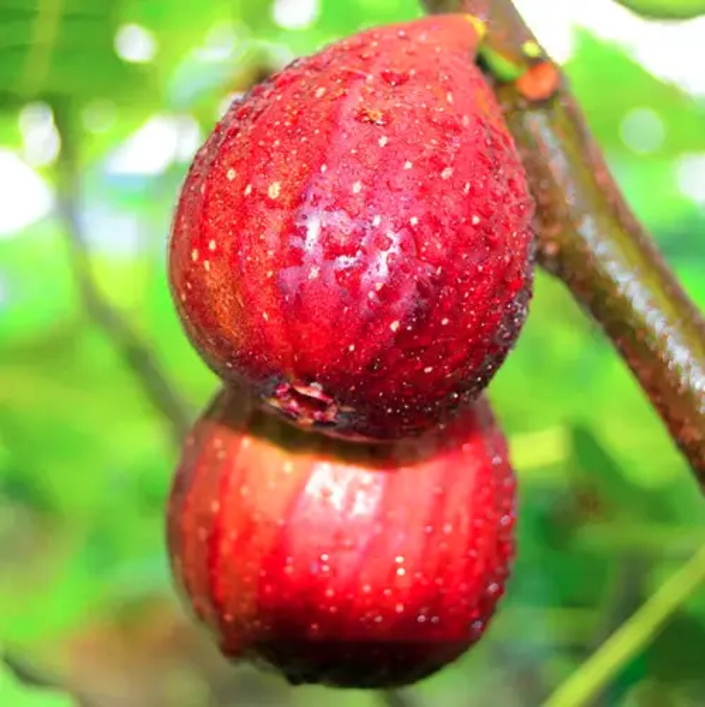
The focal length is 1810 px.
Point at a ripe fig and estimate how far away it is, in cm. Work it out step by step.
Position in the image: (360, 235)
Edge pixels: (310, 426), (416, 23)
Size in the image = √((416 - 310)² + (426 - 23)²) = 417 px
Real size ≈ 5.2 cm
Distance = focal length · real size / size in the image = 1810 · 5.2 / 417 = 22.6 cm
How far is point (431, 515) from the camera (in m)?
0.248
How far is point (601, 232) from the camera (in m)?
0.247
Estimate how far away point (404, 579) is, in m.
0.246
